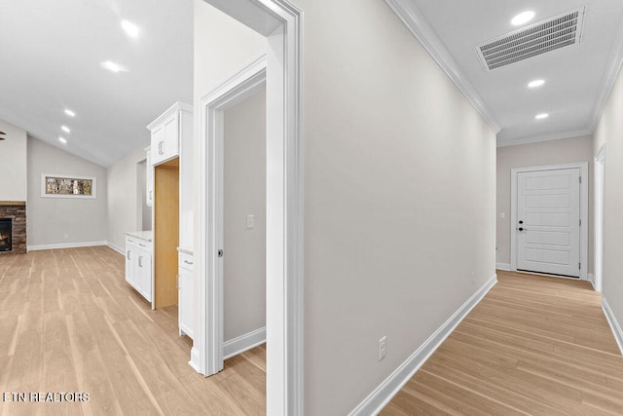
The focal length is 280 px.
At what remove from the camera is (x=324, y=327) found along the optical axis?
1.34m

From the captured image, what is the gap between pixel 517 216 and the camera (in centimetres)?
542

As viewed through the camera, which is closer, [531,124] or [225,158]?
[225,158]

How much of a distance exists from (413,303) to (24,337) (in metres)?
3.56

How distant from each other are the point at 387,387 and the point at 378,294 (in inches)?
24.5

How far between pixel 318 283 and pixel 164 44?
3253 mm

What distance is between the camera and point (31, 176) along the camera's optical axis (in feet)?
26.3

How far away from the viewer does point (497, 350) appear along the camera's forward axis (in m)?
2.41

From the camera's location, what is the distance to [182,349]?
2424mm

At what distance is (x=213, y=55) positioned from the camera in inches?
79.1

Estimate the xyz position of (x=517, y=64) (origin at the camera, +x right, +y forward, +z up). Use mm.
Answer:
(2003, 2715, 1392)

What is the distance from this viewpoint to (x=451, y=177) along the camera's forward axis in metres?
2.74

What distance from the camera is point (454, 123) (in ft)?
9.27

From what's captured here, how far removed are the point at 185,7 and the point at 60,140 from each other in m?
7.82

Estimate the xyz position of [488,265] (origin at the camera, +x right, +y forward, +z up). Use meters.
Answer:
(2.61, 4.12, -0.85)

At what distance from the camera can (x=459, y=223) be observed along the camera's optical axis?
296 cm

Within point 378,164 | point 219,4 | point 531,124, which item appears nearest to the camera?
point 219,4

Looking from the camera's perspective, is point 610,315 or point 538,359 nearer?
point 538,359

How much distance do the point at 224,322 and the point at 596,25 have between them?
3.73 meters

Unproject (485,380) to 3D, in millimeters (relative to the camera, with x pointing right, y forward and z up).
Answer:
(1231, 1978, -1221)

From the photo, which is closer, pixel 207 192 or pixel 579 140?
pixel 207 192

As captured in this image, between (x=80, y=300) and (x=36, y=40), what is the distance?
3376mm

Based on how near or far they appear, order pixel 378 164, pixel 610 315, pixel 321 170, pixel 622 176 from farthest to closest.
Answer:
pixel 610 315, pixel 622 176, pixel 378 164, pixel 321 170
